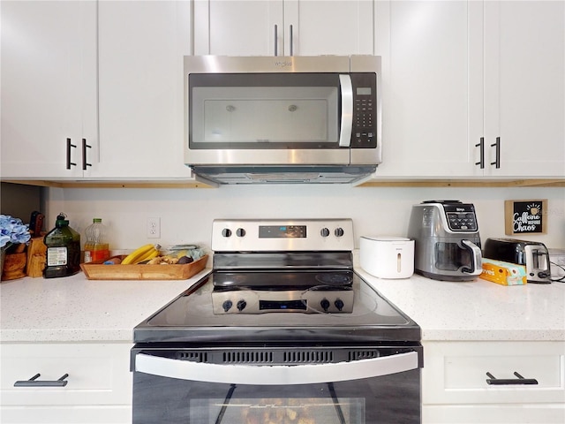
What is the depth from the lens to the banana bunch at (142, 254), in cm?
130.7
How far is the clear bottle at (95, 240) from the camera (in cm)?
139.5
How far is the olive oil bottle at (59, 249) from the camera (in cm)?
124.4
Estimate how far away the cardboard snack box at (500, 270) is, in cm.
110.4
